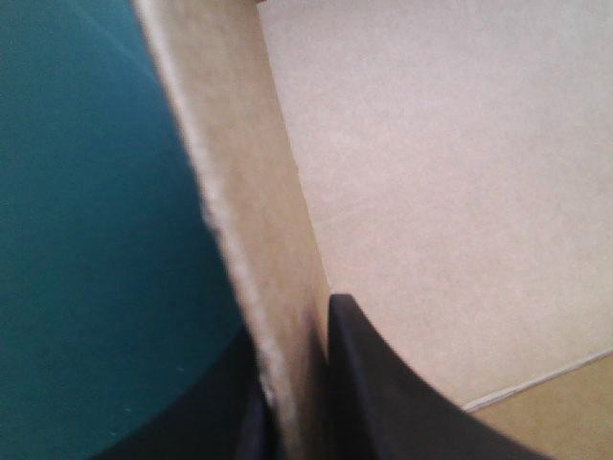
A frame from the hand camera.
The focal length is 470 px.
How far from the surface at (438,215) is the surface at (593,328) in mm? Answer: roughly 87 mm
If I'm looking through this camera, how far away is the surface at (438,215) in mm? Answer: roughly 196 mm
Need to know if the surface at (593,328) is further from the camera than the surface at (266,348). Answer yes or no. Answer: yes
